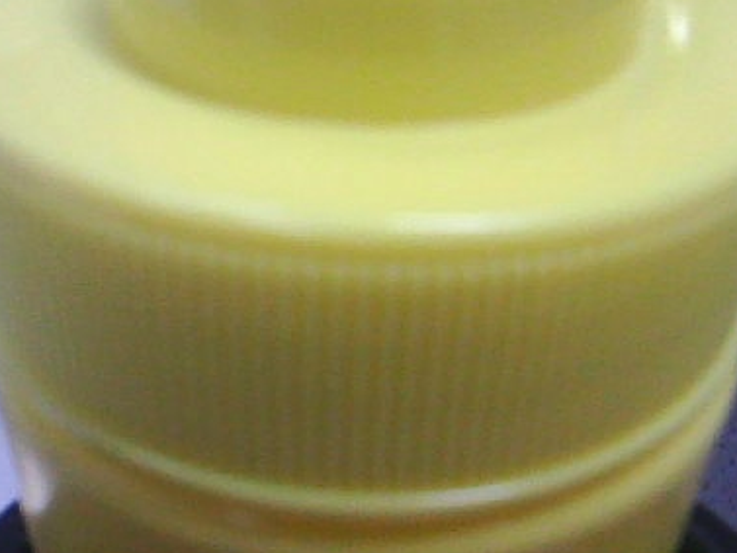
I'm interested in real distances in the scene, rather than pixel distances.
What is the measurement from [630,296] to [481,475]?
0.048 ft

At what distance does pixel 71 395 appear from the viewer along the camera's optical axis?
0.06 meters

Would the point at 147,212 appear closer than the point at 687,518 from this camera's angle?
Yes

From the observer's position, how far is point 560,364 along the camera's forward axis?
0.186 feet

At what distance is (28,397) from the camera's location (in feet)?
0.22

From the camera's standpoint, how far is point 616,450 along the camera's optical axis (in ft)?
0.21

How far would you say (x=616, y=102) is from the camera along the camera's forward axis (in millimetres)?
62

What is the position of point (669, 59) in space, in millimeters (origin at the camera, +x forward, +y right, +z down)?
(68, 21, -15)

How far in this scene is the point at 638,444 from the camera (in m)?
0.07

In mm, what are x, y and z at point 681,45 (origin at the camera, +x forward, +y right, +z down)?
(70, 22, -17)

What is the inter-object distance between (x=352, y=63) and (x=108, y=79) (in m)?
0.02

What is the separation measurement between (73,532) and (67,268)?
0.082 feet

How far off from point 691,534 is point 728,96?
0.134 ft

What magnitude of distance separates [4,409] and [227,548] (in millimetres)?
22

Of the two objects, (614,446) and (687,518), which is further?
(687,518)

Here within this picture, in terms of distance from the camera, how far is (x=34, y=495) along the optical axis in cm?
7.5

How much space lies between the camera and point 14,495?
21.9cm

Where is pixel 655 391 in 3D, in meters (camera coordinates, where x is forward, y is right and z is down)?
(0.063, 0.019, 0.007)

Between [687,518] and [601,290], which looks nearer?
[601,290]

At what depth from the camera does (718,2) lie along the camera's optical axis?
7.9 centimetres

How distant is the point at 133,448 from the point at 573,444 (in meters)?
0.03
